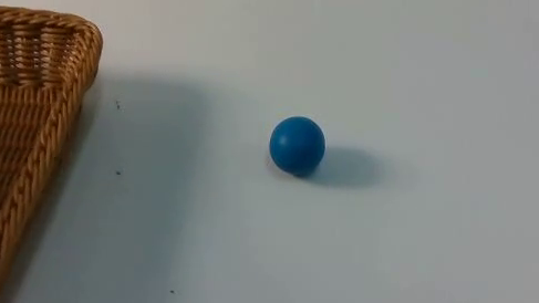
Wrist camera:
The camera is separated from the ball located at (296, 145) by 47.6 cm.
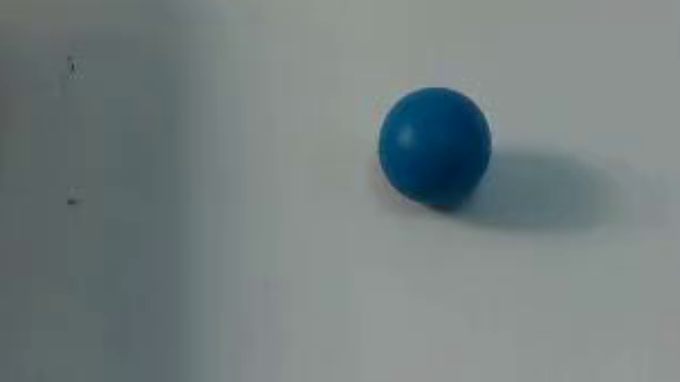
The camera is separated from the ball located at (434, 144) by 47.5 cm.
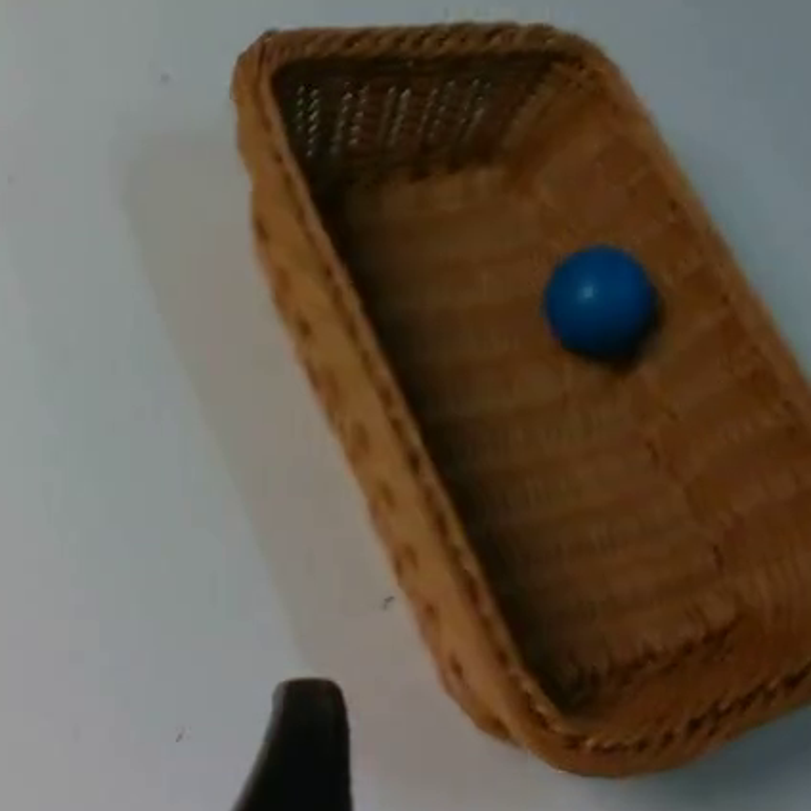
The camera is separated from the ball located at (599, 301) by 49.1 cm.
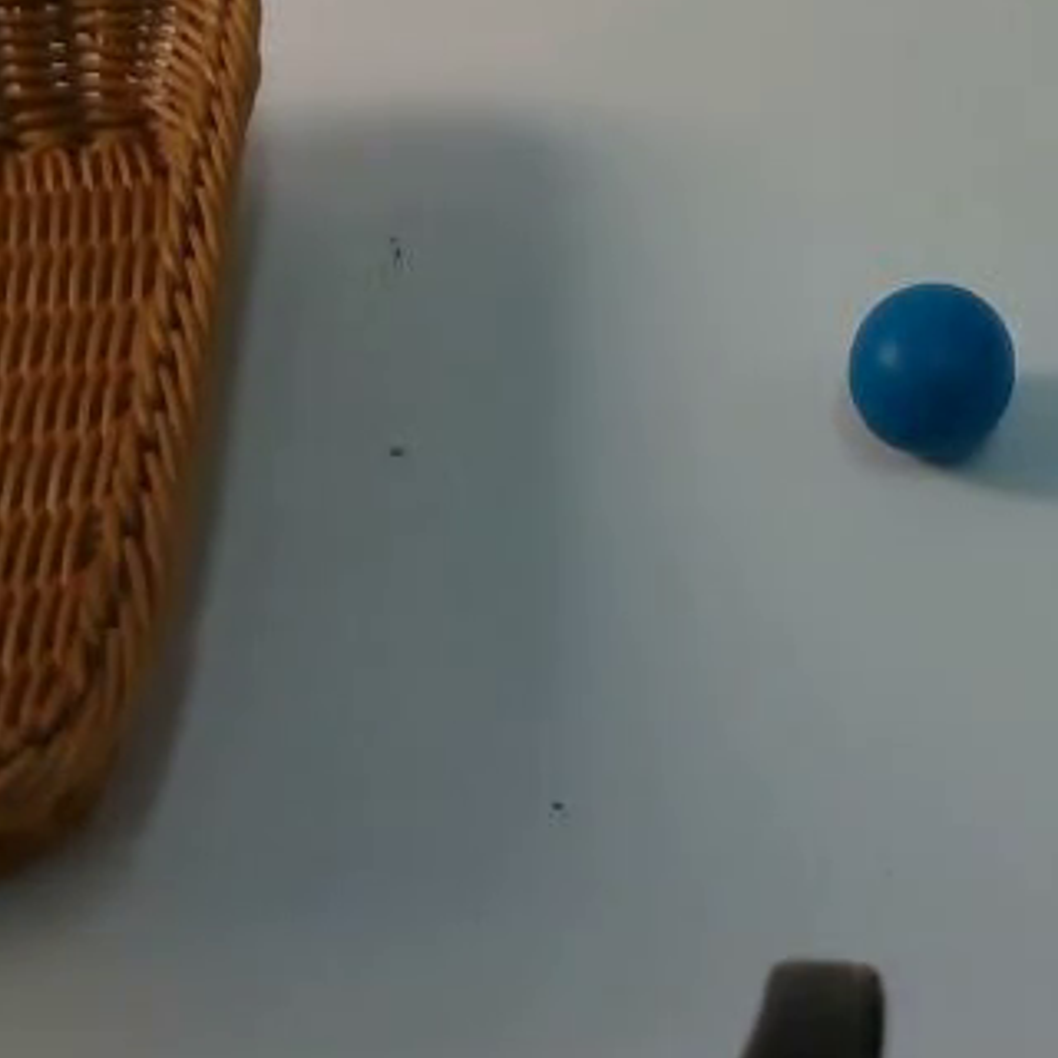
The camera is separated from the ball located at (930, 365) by 47.5 cm.
